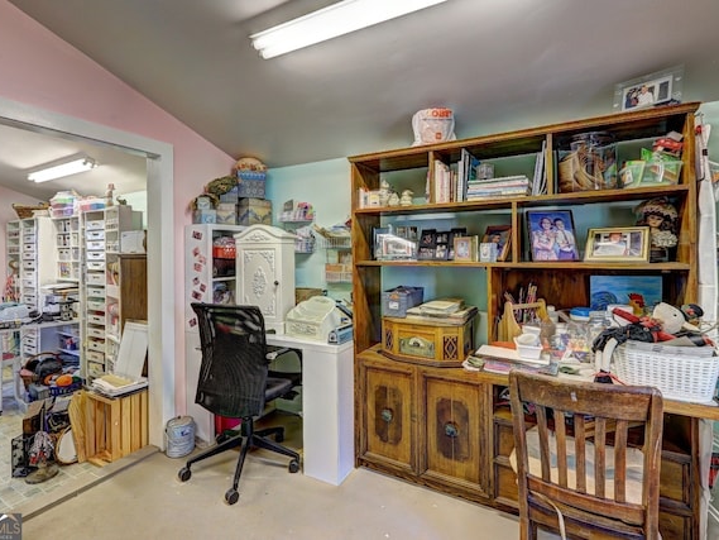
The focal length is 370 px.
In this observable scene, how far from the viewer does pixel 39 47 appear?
190cm

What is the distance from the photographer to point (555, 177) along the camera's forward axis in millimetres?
1909

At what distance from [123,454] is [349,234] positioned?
7.08ft

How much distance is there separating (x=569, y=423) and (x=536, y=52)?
175 cm

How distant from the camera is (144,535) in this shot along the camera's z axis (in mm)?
1747

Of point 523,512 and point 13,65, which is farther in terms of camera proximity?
point 13,65

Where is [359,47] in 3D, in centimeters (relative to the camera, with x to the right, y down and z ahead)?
(0, -111, 184)

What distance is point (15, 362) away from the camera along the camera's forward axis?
3450 mm

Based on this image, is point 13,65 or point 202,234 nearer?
point 13,65

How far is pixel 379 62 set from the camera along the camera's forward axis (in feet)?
6.28

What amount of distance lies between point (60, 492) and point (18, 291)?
3757 mm

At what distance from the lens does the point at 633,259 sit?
1.74 metres

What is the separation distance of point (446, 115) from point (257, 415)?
79.1 inches

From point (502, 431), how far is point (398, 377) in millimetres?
601

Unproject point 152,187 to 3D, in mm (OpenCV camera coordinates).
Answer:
(-1457, -576, 2539)

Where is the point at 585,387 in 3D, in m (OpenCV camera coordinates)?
(0.68, 0.36, 1.14)

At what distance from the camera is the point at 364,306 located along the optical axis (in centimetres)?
244

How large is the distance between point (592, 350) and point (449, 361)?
68 centimetres

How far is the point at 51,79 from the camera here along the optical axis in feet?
6.36

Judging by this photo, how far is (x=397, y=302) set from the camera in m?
2.27

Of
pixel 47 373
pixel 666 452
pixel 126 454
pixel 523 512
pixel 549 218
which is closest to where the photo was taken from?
pixel 523 512

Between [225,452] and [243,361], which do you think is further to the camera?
[225,452]

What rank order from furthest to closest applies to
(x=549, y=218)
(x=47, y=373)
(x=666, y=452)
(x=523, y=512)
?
(x=47, y=373), (x=549, y=218), (x=666, y=452), (x=523, y=512)
